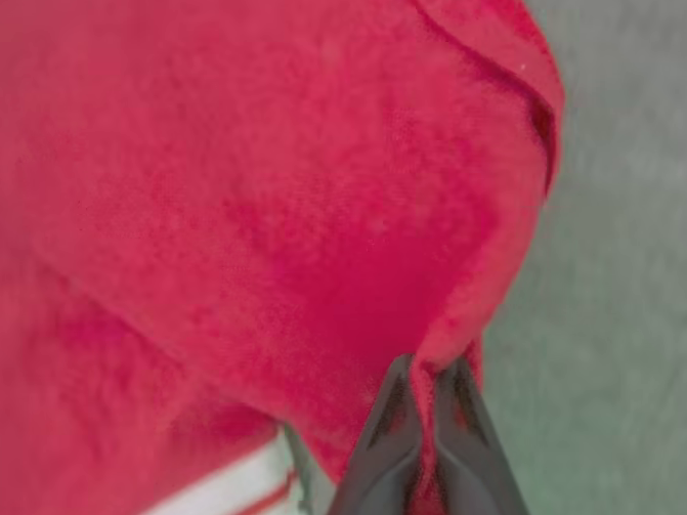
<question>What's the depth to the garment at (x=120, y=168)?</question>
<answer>16.7 cm</answer>
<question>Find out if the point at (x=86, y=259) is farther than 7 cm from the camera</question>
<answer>yep</answer>
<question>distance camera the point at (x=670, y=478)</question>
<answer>14.3 cm</answer>
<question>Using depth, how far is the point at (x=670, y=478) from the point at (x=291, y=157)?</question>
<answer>15.4 cm</answer>
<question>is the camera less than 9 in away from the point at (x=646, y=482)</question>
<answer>yep</answer>
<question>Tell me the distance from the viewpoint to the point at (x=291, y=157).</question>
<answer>15.7 cm</answer>
